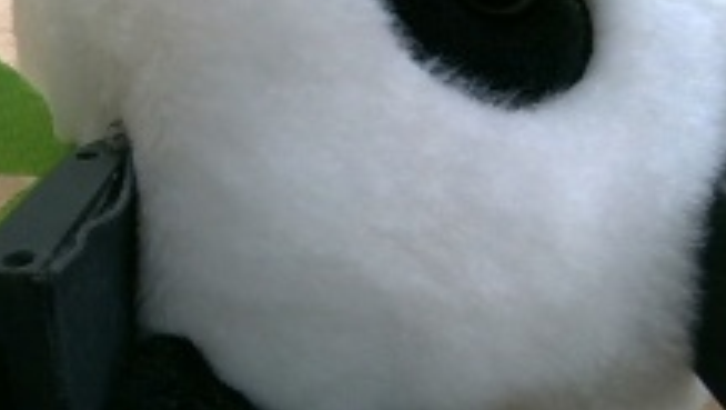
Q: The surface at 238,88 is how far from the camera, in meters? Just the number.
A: 0.072
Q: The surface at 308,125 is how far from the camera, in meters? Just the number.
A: 0.071
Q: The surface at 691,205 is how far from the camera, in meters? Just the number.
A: 0.077
